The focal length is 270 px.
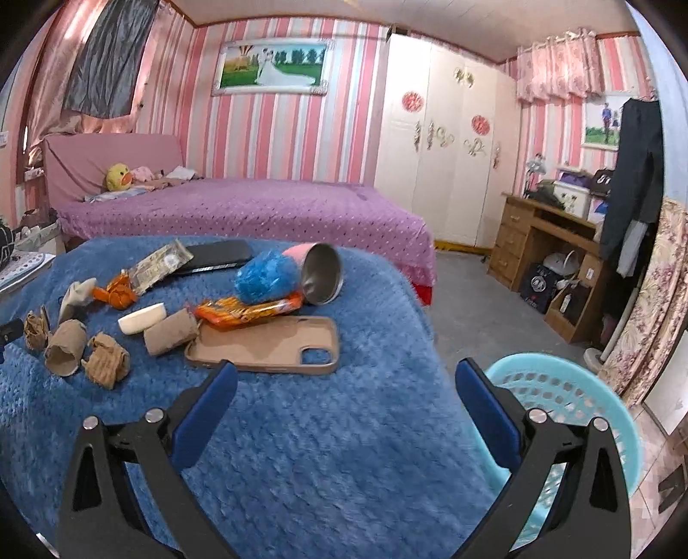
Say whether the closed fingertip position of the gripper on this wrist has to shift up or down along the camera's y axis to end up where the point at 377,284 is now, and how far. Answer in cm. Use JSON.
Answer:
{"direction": "up", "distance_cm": 3.3}

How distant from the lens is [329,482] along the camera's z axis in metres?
0.13

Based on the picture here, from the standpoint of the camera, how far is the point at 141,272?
0.33m

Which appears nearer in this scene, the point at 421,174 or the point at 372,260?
the point at 372,260

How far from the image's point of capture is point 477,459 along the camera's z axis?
0.15 metres

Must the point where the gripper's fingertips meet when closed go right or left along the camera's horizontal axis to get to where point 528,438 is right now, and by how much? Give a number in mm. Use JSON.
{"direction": "right", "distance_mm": 54}

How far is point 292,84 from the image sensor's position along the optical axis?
7.428 ft

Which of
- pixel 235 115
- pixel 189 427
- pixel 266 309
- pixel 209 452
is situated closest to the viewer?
pixel 189 427

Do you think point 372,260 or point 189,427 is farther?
point 372,260

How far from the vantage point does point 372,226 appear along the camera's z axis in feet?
3.38

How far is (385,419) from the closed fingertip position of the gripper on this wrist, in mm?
95

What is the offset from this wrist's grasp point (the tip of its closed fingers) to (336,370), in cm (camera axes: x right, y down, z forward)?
(-0.8, 4.4, 10.5)

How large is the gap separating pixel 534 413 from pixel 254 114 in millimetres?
3190

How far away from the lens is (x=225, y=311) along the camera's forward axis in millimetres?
260

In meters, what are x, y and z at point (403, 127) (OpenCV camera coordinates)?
(0.529, -1.406, 2.064)

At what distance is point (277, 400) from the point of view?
192mm

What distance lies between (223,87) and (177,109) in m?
0.64

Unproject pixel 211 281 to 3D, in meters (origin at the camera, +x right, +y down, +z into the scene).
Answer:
(-0.198, -0.002, 0.359)

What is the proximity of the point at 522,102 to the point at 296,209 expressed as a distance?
2890 mm

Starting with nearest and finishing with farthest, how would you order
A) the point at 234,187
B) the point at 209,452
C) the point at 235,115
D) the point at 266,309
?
the point at 209,452
the point at 266,309
the point at 234,187
the point at 235,115

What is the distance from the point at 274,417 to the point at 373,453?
7.8 centimetres

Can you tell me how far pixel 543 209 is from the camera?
1459mm

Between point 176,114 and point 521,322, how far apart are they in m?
3.94

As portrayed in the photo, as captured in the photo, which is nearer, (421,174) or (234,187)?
(234,187)

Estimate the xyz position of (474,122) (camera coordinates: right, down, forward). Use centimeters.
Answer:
(128.8, -159.0, 205.9)

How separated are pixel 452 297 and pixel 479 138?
1755 millimetres

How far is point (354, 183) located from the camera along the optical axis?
265.0 centimetres
